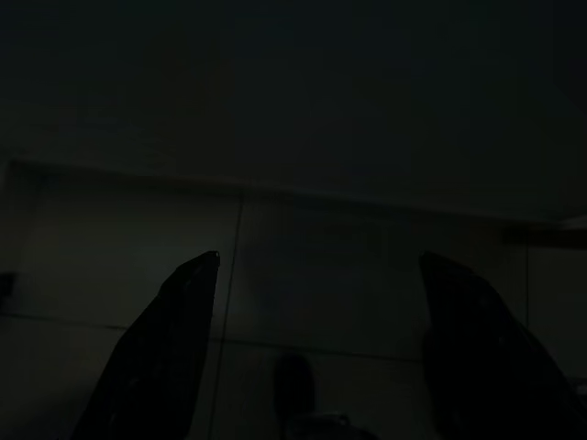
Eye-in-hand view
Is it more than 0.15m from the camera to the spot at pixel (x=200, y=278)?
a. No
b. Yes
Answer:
a
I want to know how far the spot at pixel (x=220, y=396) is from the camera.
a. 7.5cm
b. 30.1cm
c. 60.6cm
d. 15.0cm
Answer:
c
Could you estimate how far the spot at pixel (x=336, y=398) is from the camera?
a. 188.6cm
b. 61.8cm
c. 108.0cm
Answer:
b
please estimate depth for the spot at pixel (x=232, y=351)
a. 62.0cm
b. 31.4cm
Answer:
a
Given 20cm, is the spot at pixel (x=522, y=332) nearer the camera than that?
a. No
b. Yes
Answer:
b
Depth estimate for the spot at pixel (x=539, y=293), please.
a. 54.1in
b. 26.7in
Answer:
b
